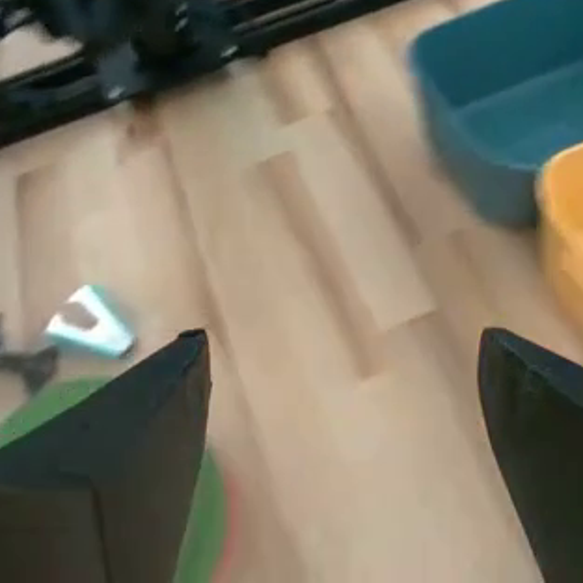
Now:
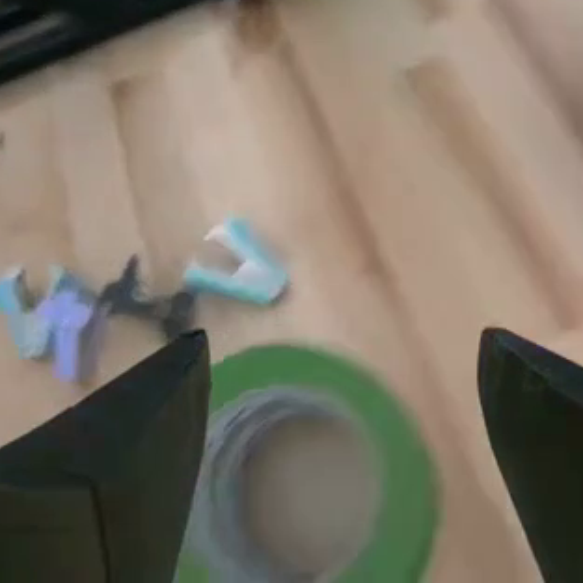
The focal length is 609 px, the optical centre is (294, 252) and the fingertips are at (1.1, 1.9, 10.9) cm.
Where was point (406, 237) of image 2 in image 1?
[242, 299]
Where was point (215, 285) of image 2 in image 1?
[73, 341]
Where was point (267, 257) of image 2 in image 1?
[118, 316]
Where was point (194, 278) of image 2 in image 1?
[54, 335]
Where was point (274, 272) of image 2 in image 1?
[124, 329]
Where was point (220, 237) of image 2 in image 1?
[81, 299]
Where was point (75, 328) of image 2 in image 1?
out of view
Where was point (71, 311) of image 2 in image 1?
out of view
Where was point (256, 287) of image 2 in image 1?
[108, 342]
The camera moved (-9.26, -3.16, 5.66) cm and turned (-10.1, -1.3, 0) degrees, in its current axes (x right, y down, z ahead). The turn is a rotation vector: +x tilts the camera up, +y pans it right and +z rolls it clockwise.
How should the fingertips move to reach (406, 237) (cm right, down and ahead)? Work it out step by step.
Match in image 1: (242, 299)
Lens distortion: small
With the camera's turn undone = (242, 299) rotated by (10.1, 1.3, 0) degrees = (256, 191)
Disparity in x = 256 - 406 = -150 px
Pixels from centre = 256 - 294 = -38 px
Depth = (focal length * move right - pixels from centre * move ahead) / disparity = (609 * (-9.26) - (-38) * 5.66) / (-150) = (-5639.34 - (-215.08)) / (-150) = -5424.26 / (-150) = 36.2 cm
Right of the camera = (x - centre x) * depth / focal length = (406 - 294) * 36.2 / 609 = 6.7 cm
Down from the camera = (y - centre y) * depth / focal length = (237 - 252) * 36.2 / 609 = -0.9 cm
From the fingertips = (right, down, depth) - fingertips = (6.7, -0.9, 36.2) - (1.1, 1.9, 10.9) = (5.6, -2.8, 25.3) cm
Between the fingers? no
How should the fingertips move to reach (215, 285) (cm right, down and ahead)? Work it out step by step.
Match in image 1: (73, 341)
Lens distortion: small
With the camera's turn undone = (73, 341) rotated by (10.1, 1.3, 0) degrees = (91, 233)
Disparity in x = 91 - 215 = -124 px
Pixels from centre = 91 - 294 = -203 px
Depth = (focal length * move right - pixels from centre * move ahead) / disparity = (609 * (-9.26) - (-203) * 5.66) / (-124) = (-5639.34 - (-1148.98)) / (-124) = -4490.36 / (-124) = 36.2 cm
Right of the camera = (x - centre x) * depth / focal length = (215 - 294) * 36.2 / 609 = -4.7 cm
Down from the camera = (y - centre y) * depth / focal length = (285 - 252) * 36.2 / 609 = 2.0 cm
From the fingertips = (right, down, depth) - fingertips = (-4.7, 2.0, 36.2) - (1.1, 1.9, 10.9) = (-5.8, 0.1, 25.3) cm
Between the fingers? no
